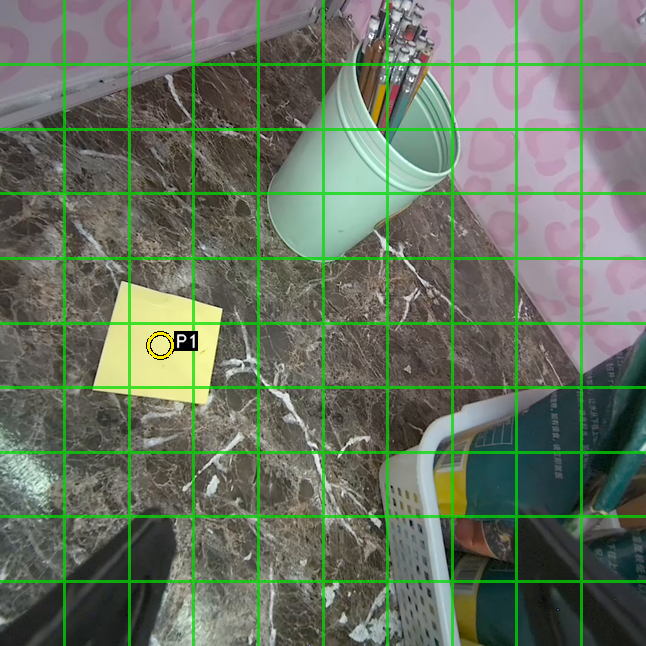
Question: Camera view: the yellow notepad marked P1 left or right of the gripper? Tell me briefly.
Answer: Looks like left.

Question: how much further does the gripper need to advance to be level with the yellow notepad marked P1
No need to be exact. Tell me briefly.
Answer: Something like 0.18 metres.

